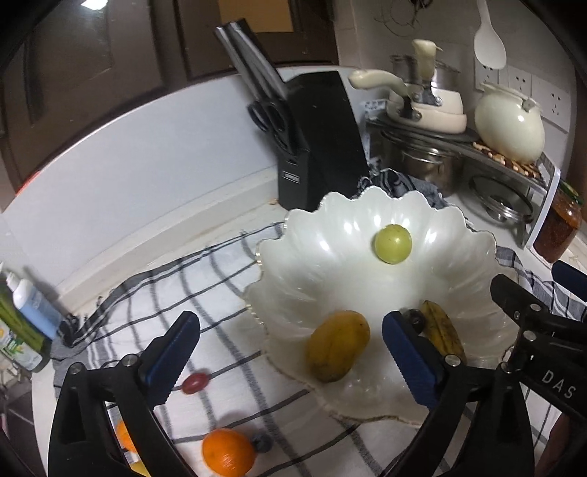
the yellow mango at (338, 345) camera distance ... 0.164 metres
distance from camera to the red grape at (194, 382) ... 0.183 metres
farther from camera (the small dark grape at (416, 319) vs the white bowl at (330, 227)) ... the white bowl
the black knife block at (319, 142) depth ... 0.296 metres
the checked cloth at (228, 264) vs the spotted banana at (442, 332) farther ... the checked cloth
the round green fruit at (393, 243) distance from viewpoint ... 0.251 metres
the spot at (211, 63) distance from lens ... 0.287 metres
